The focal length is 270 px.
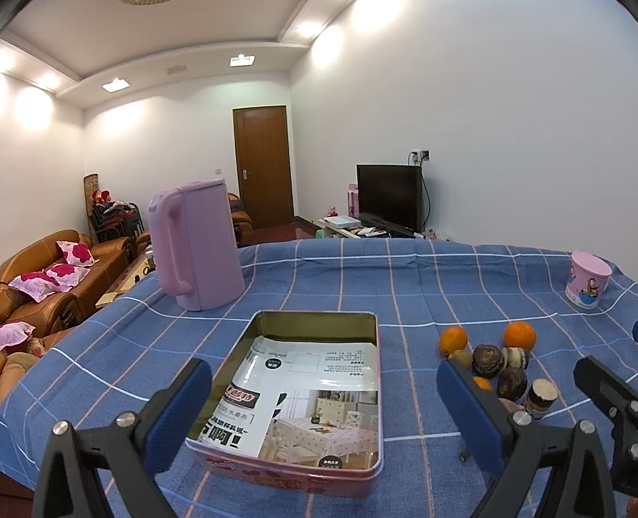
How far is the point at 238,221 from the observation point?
3270mm

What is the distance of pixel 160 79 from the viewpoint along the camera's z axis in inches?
117.78

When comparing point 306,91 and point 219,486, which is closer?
point 219,486

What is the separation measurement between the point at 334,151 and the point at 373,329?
9.675ft

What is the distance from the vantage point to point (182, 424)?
2.81 inches

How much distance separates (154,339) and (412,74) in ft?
6.765

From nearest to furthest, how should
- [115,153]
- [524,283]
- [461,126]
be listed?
[524,283] → [461,126] → [115,153]

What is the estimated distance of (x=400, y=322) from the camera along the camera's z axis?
366mm

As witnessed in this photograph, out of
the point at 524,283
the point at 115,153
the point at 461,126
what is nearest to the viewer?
the point at 524,283

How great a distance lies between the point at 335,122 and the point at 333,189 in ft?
2.643

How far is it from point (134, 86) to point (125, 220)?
2.191m

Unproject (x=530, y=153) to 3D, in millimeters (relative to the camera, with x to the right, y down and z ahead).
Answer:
(991, -530, 931)

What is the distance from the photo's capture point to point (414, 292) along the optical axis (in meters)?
0.441

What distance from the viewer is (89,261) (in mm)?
2114

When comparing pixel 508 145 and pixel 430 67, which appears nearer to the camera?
pixel 508 145

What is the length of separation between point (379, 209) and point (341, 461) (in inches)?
78.71

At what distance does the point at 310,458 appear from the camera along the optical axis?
0.178 meters

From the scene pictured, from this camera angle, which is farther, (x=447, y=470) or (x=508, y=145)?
(x=508, y=145)

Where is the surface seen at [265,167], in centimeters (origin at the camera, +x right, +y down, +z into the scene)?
(-87.8, -150.9, 423.5)

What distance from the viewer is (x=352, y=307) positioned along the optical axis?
41.2 centimetres

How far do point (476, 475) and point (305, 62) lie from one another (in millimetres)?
4251

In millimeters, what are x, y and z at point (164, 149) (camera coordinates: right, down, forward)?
(-2391, -1756, 3496)

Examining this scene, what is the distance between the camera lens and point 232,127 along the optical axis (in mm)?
3837
